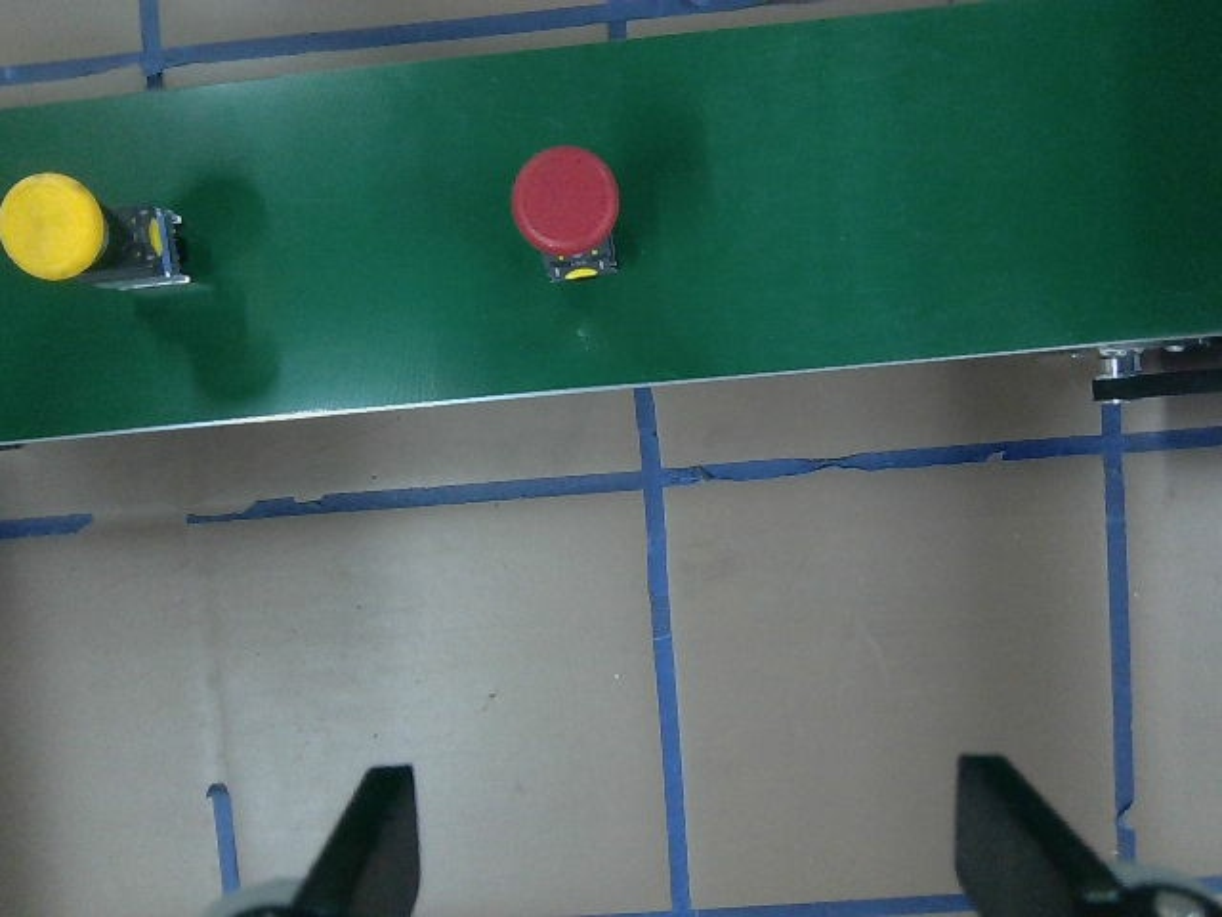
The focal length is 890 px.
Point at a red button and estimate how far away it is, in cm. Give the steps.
Location: (566, 191)
Edges: (565, 146), (565, 255)
Apparent size = 255 - 146 = 109 px
Real size ≈ 3.8 cm
Distance from the camera = focal length * real size / apparent size = 890 * 3.8 / 109 = 31.0 cm
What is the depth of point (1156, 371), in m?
0.406
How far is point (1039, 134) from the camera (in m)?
0.380
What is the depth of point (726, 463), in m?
0.467
